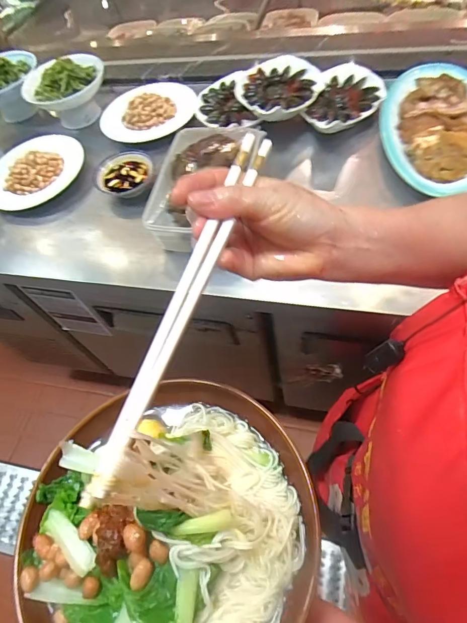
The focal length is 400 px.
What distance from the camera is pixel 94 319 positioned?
0.894 m

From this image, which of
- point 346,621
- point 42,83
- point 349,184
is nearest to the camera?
point 346,621

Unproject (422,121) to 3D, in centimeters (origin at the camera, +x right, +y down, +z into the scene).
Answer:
(34.1, -34.3, 71.3)

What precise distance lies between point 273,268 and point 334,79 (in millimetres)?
729

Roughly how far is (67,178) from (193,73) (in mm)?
392

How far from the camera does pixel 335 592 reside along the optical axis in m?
1.058

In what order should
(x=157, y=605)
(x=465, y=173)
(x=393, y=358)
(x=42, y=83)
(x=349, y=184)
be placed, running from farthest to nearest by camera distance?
1. (x=42, y=83)
2. (x=349, y=184)
3. (x=465, y=173)
4. (x=393, y=358)
5. (x=157, y=605)

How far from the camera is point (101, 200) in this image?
783 millimetres

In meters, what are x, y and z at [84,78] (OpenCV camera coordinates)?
(-0.316, -0.494, 0.838)

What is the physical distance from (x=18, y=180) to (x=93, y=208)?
0.173 meters

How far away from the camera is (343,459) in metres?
0.449

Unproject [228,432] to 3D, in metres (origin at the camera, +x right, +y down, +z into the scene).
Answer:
(-0.003, 0.080, 0.263)

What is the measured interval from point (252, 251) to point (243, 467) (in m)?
0.147

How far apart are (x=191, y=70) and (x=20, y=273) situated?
0.601m

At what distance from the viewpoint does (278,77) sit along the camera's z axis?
86.3cm

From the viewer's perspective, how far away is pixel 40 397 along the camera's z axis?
1.468 m

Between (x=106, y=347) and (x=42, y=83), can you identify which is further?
(x=106, y=347)

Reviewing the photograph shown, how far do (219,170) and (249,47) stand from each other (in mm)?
812

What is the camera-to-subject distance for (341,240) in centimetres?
28.2

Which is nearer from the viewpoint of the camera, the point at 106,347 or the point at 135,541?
the point at 135,541

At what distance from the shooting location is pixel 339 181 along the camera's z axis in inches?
29.71

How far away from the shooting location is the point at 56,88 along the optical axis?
82.7 centimetres
